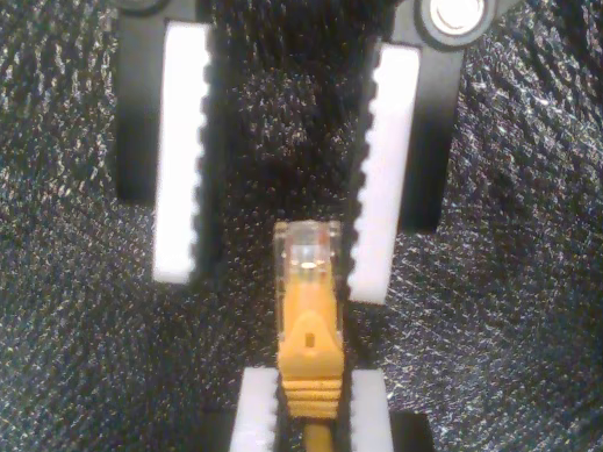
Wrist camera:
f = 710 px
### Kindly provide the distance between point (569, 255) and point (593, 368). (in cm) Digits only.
6.6

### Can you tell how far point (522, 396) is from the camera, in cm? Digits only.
40.0

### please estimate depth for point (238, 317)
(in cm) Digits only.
41.1

